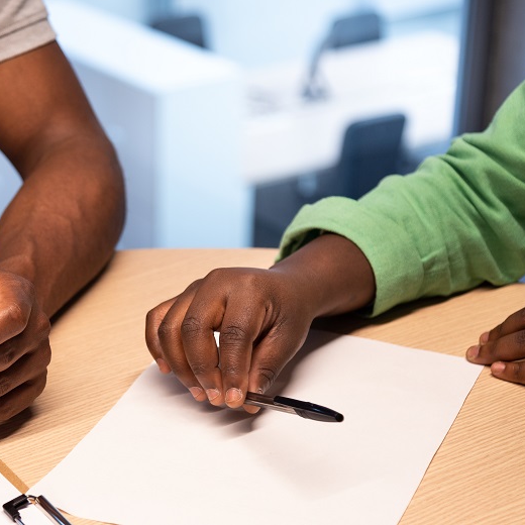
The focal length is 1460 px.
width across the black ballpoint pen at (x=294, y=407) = 0.010 m.
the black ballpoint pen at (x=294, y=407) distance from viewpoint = 1.031 m.
